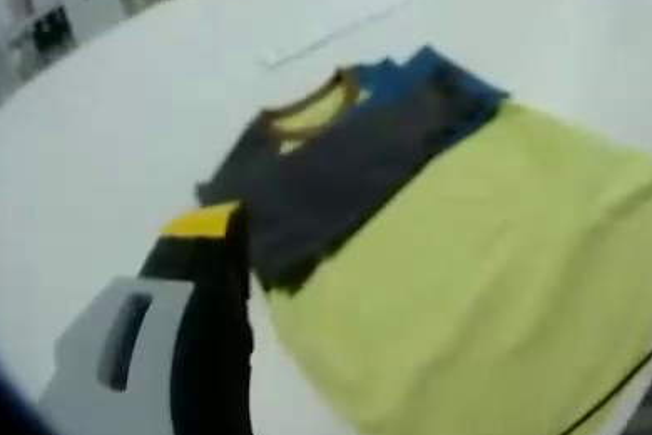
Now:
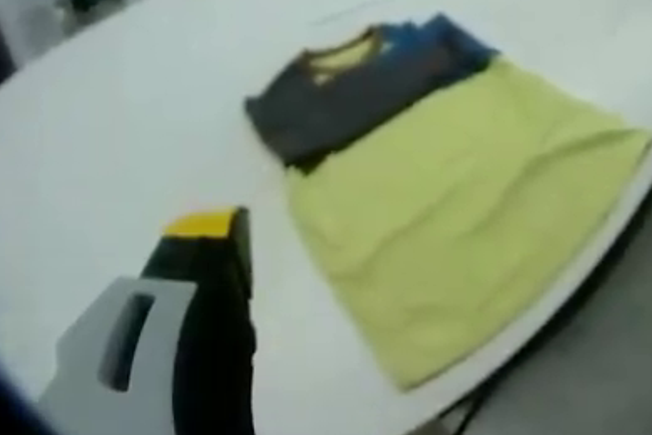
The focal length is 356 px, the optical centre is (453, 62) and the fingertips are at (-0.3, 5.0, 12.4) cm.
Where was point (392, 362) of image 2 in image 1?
out of view
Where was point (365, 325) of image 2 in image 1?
out of view
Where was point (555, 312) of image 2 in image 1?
[634, 410]
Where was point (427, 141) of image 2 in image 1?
[444, 229]
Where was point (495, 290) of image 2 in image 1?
[571, 396]
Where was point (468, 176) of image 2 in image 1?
[512, 261]
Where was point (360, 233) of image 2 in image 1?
[385, 362]
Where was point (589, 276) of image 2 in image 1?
out of view
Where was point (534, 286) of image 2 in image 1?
[613, 388]
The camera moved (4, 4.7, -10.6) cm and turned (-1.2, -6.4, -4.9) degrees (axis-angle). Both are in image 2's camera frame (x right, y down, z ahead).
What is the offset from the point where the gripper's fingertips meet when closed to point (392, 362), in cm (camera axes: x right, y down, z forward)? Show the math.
Match in image 1: out of view, so can't triangulate
Estimated depth ~ 19.0 cm
Right of the camera ~ -4.5 cm
Down from the camera ~ 22.2 cm
Offset = (right, down, depth) - fingertips = (-4.5, 22.2, 19.0) - (-0.3, 5.0, 12.4) = (-4.2, 17.2, 6.6) cm
Would the fingertips close on that exact spot? no
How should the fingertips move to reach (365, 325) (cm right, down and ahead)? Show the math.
Match in image 1: out of view, so can't triangulate
Estimated depth ~ 21.4 cm
Right of the camera ~ -6.9 cm
Down from the camera ~ 20.4 cm
Offset = (right, down, depth) - fingertips = (-6.9, 20.4, 21.4) - (-0.3, 5.0, 12.4) = (-6.6, 15.4, 9.0) cm
Would the fingertips close on that exact spot? no
